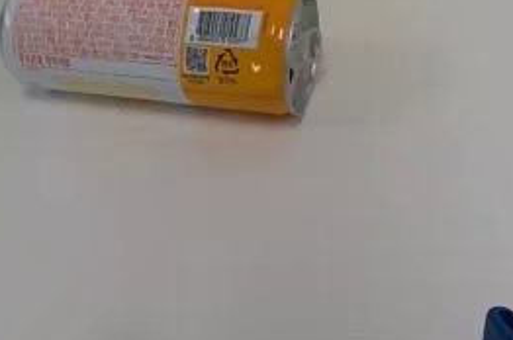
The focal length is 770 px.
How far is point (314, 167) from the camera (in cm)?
30.4
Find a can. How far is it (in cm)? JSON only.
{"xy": [226, 47], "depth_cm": 30.3}
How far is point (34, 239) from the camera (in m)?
0.295
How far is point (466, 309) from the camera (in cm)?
24.5
